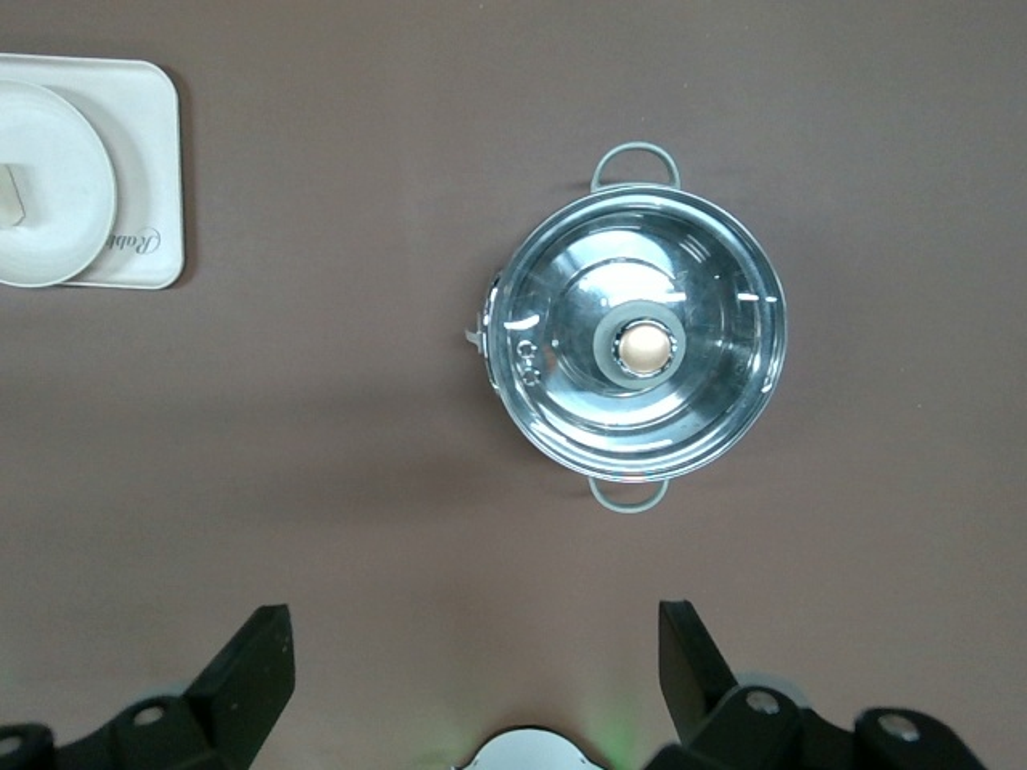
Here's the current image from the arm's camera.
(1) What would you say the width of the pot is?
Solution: That'd be about 242 millimetres.
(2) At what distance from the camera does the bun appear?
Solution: Roughly 631 millimetres from the viewpoint.
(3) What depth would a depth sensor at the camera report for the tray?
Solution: I'd estimate 625 millimetres.
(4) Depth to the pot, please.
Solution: It's about 465 millimetres away.
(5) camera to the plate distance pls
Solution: Roughly 629 millimetres.
